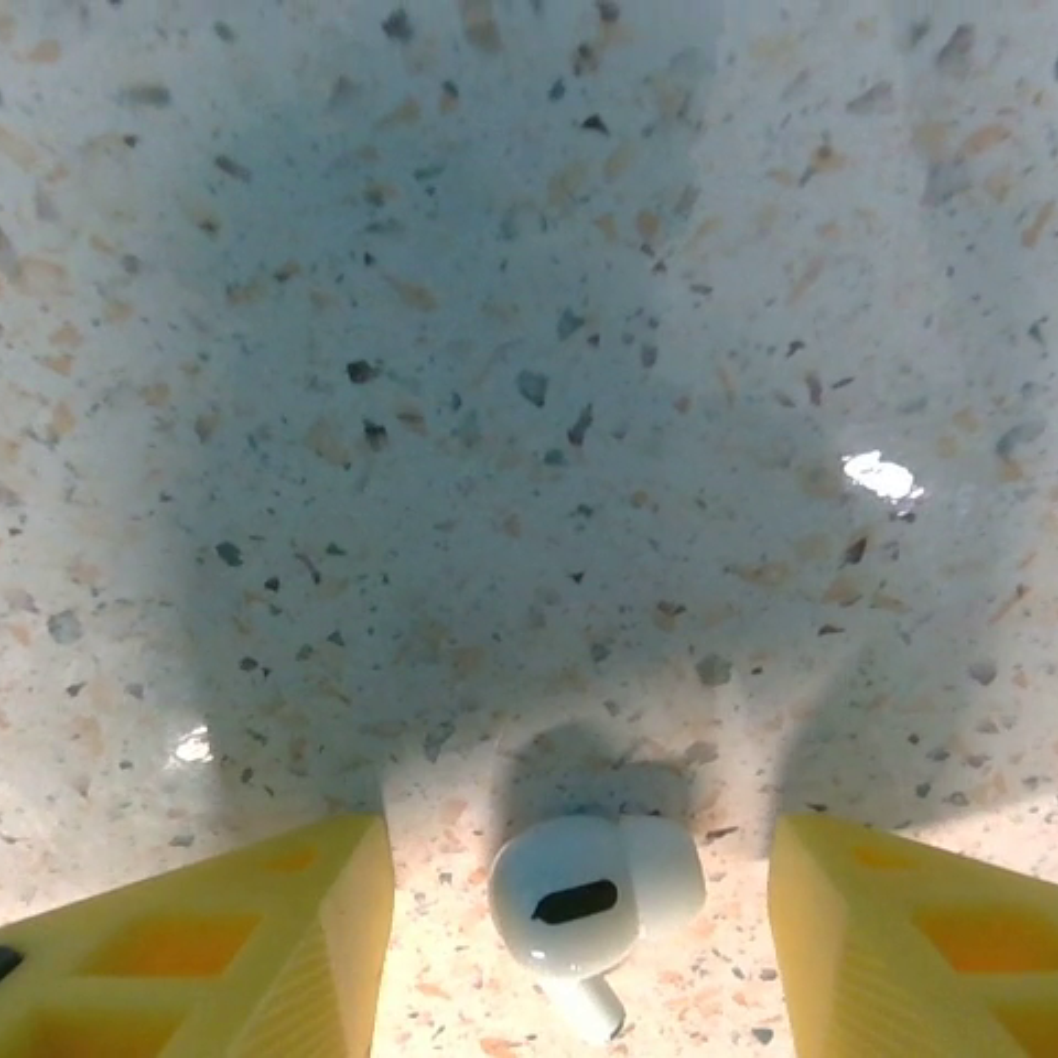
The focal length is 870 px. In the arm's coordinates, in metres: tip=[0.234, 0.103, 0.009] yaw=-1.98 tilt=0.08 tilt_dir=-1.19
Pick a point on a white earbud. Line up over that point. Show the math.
White earbud: pixel (587, 882)
Spot straight below the gripper: (580, 858)
Error right in the picture ≈ 0.001 m
Error up in the picture ≈ 0.006 m, after correcting for the viewing angle (in raw pixels, the point is below the landing spot)
Picture right, in the arm's axes = (cos(yaw), sin(yaw)) = (cos(-1.98), sin(-1.98)) = (-0.398, -0.917)
Picture up, in the arm's axes = (-sin(yaw), cos(yaw)) = (0.917, -0.398)
Move = error right · picture right + error up · picture up = 0.001 · (-0.398, -0.917) + 0.006 · (0.917, -0.398) = (0.005, -0.003) m
New position = tip + move = (0.234, 0.103) + (0.005, -0.003) = (0.239, 0.100) m
Length of the move = √(0.005² + (-0.003)²) = 0.006 m
Lined up already (within 0.02 m)? 0.006 < 0.02, so yes
